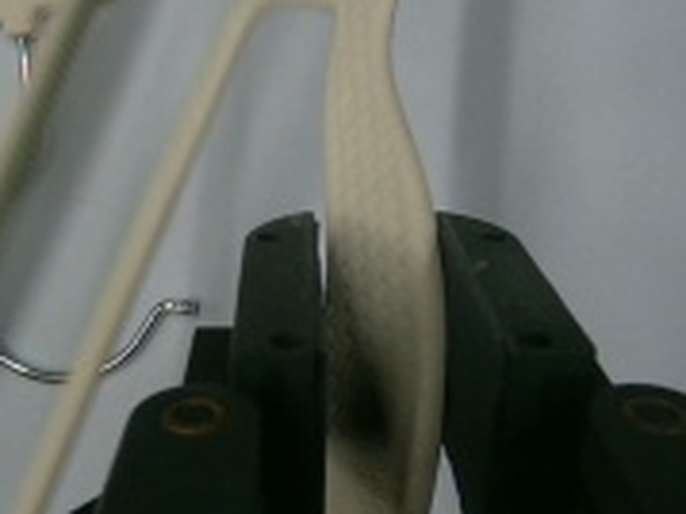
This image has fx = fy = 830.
In camera coordinates, the spot at pixel (373, 120) has a depth of 11.3 cm.
Relative to the camera, the spot at pixel (59, 278) sits at a depth of 17.8 cm.
Out of the spot at pixel (5, 178) and the spot at pixel (377, 469), the one further from the camera is the spot at pixel (5, 178).
Comparing the spot at pixel (159, 78) and the spot at pixel (534, 397), the smaller distance from the camera belongs to the spot at pixel (534, 397).
The 3D distance between the spot at pixel (5, 178) and the spot at pixel (415, 93) comes to 9.1 cm.
The depth of the spot at pixel (415, 93) is 17.4 cm.
